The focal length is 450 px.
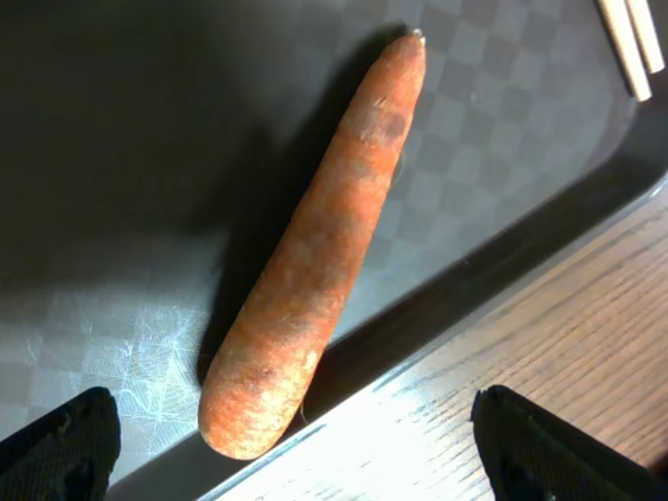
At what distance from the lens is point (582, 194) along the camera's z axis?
0.178m

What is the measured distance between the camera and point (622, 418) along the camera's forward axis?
0.219m

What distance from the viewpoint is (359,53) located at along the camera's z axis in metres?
0.140

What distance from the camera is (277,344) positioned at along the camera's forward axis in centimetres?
12.0

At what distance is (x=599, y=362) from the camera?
20.6 cm

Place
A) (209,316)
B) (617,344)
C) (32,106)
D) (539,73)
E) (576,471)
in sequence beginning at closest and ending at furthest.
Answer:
(576,471) < (32,106) < (209,316) < (539,73) < (617,344)

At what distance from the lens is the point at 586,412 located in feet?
0.690

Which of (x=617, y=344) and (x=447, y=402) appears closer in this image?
(x=447, y=402)

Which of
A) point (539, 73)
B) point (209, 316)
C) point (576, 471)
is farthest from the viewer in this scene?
point (539, 73)

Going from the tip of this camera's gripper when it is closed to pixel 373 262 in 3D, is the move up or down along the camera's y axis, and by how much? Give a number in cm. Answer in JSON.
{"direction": "up", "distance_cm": 3.0}

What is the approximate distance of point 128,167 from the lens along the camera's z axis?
4.84 inches

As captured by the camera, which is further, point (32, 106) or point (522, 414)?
point (32, 106)

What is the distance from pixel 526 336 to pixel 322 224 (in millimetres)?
112

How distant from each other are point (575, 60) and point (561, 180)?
0.138 ft

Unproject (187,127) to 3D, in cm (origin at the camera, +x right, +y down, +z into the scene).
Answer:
(-4.2, -3.5, 12.6)

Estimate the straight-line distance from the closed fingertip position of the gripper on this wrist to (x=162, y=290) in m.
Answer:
0.061

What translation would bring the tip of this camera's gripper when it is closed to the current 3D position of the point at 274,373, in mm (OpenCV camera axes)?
(-6, -1, 25)

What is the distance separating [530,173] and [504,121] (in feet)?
0.073

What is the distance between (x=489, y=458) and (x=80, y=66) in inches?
5.36

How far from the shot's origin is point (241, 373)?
0.119 metres

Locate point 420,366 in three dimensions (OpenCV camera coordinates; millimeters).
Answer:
(32, 44, 175)

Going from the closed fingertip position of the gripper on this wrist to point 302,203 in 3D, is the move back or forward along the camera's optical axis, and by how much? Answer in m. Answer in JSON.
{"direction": "forward", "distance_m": 0.036}

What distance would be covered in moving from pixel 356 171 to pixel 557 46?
0.310 feet

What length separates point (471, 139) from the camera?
0.522 feet

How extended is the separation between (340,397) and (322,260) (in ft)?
0.163

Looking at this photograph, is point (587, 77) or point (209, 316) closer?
point (209, 316)

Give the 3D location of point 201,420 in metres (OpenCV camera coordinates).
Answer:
(-0.037, 0.048, 0.124)
